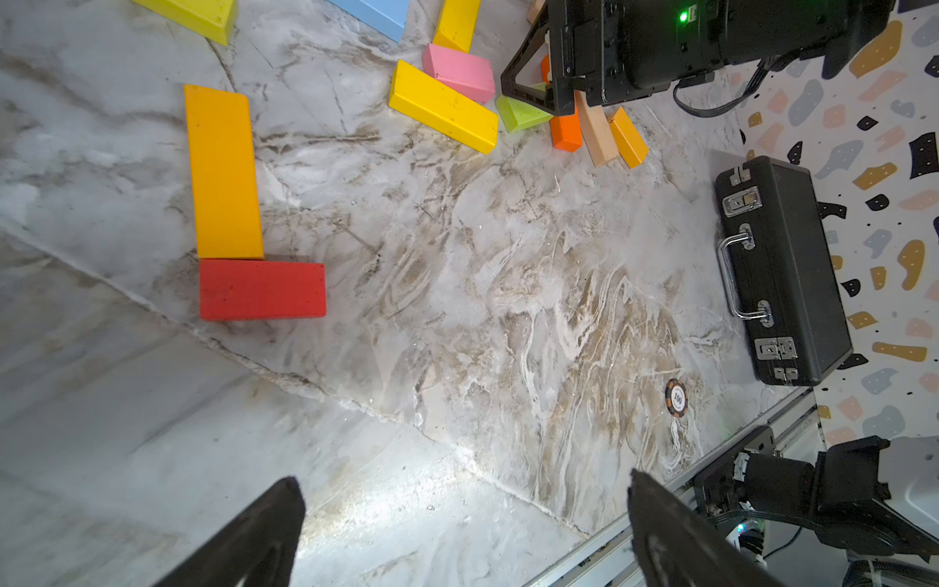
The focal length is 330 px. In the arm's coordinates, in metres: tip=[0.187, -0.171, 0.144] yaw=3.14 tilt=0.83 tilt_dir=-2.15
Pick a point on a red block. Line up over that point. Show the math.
Red block: at (246, 290)
Where the gripper would land: (355, 429)
Error right in the picture ≈ -0.065 m
Error up in the picture ≈ 0.074 m
Picture right, in the arm's axes = (cos(yaw), sin(yaw)) = (cos(3.14), sin(3.14)) = (-1.000, 0.002)
Picture up, in the arm's axes = (-sin(yaw), cos(yaw)) = (-0.002, -1.000)
Move = error right * picture right + error up * picture up = -0.065 * (-1.000, 0.002) + 0.074 * (-0.002, -1.000) = (0.065, -0.074) m
Target = tip + move = (0.187, -0.171) + (0.065, -0.074) = (0.252, -0.245) m
Distance to move = sqrt(0.065^2 + (-0.074)^2) = 0.098 m
Lined up before moving (within 0.02 m)? 0.098 >= 0.02, so no
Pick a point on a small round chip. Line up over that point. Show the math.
Small round chip: at (676, 396)
Where the gripper would land: (355, 429)
Error right in the picture ≈ 0.362 m
Error up in the picture ≈ 0.009 m
Picture right, in the arm's axes = (cos(yaw), sin(yaw)) = (cos(3.14), sin(3.14)) = (-1.000, 0.002)
Picture up, in the arm's axes = (-sin(yaw), cos(yaw)) = (-0.002, -1.000)
Move = error right * picture right + error up * picture up = 0.362 * (-1.000, 0.002) + 0.009 * (-0.002, -1.000) = (-0.362, -0.008) m
Target = tip + move = (0.187, -0.171) + (-0.362, -0.008) = (-0.175, -0.179) m
Distance to move = sqrt((-0.362)^2 + (-0.008)^2) = 0.362 m
Lined up before moving (within 0.02 m)? 0.362 >= 0.02, so no
